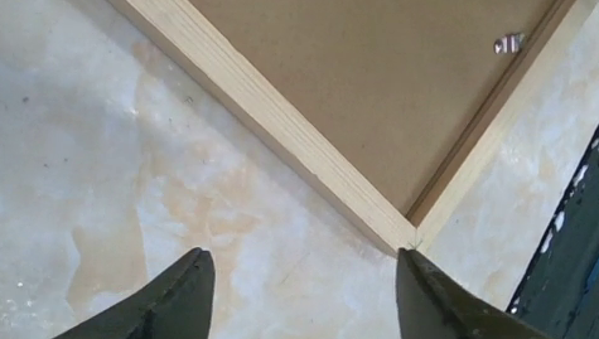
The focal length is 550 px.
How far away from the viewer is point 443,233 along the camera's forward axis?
0.30m

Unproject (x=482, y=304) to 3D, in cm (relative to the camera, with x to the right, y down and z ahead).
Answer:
(3.5, 2.6, 10.3)

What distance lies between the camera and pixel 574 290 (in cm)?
36.6

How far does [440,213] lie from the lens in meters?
0.27

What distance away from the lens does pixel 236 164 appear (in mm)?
227

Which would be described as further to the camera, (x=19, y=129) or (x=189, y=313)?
(x=19, y=129)

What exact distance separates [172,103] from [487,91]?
16.1 cm

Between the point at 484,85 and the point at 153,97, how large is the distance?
166mm

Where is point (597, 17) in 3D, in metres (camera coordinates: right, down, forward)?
(0.177, -0.090, 0.324)

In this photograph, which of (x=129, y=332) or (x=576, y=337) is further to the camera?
(x=576, y=337)

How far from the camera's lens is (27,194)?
0.19m

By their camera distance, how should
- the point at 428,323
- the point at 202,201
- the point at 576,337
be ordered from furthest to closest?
the point at 576,337
the point at 202,201
the point at 428,323

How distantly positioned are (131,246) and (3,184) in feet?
0.17

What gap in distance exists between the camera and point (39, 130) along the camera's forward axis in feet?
0.62

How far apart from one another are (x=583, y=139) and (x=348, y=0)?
0.20m

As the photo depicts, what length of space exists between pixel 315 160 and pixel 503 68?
124 mm

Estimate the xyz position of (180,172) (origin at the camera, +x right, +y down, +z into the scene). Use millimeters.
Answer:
(-47, 1, 216)

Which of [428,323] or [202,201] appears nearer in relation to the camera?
[428,323]

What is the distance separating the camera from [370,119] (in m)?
0.25

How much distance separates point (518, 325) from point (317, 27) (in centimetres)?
16.1

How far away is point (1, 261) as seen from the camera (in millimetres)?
189

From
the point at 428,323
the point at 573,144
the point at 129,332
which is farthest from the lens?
the point at 573,144

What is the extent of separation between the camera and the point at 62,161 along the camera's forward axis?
0.634ft
